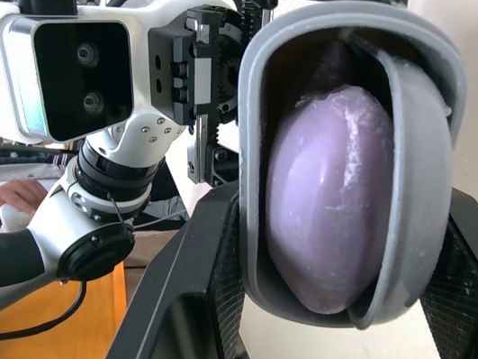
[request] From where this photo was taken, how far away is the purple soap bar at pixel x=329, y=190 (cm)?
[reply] 5.6 cm
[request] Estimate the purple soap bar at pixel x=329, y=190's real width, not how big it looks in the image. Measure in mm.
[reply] 22 mm
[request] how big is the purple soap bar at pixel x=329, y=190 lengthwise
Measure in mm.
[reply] 42 mm
